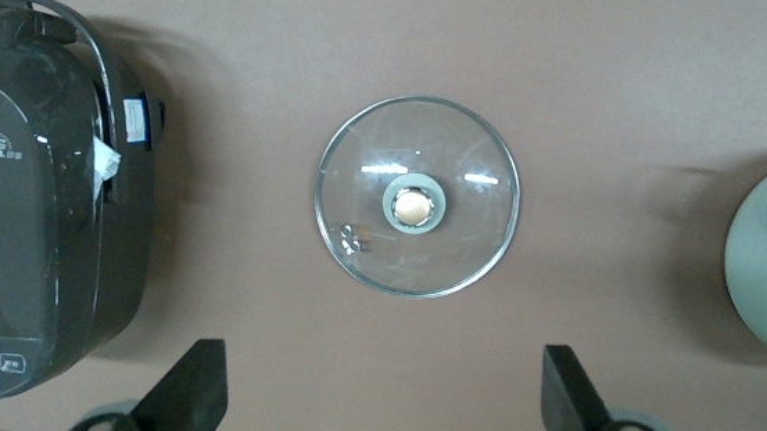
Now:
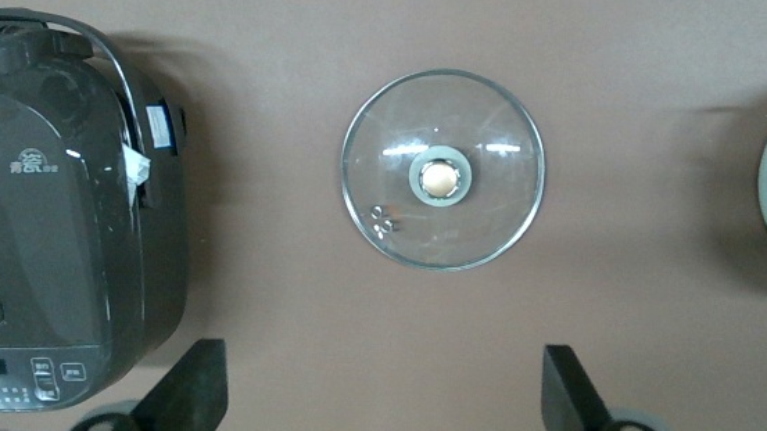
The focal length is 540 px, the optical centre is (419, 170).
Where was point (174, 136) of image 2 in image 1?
[149, 131]
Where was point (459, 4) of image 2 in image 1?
[454, 34]
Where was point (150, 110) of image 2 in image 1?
[127, 103]
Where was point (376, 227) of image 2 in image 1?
[344, 244]
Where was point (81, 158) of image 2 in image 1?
[47, 144]
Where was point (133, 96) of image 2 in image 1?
[111, 87]
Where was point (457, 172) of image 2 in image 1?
[430, 202]
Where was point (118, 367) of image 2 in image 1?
[61, 361]
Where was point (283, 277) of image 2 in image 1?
[245, 284]
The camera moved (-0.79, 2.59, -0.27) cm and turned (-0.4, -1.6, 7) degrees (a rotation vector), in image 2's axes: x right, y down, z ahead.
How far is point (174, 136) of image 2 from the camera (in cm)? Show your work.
Match in image 1: (149, 131)
Lens distortion: small
With the camera's turn undone = (149, 131) rotated by (0.4, 1.6, -7) degrees = (165, 160)
Shift in y = 160 - 136 = 24 px
Pixels from centre = 160 - 170 = -10 px
Depth = (focal length × move down - pixels from centre × move ahead) / shift = (540 × 2.59 - (-10) × (-0.27)) / 24 = (1398.6 - 2.7) / 24 = 1395.9 / 24 = 58.2 cm
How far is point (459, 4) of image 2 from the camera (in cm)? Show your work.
Match in image 1: (454, 34)
Lens distortion: small
With the camera's turn undone = (454, 34) rotated by (0.4, 1.6, -7) degrees = (452, 26)
Shift in y = 26 - 4 = 22 px
Pixels from centre = 26 - 170 = -144 px
Depth = (focal length × move down - pixels from centre × move ahead) / shift = (540 × 2.59 - (-144) × (-0.27)) / 22 = (1398.6 - 38.88) / 22 = 1359.72 / 22 = 61.8 cm
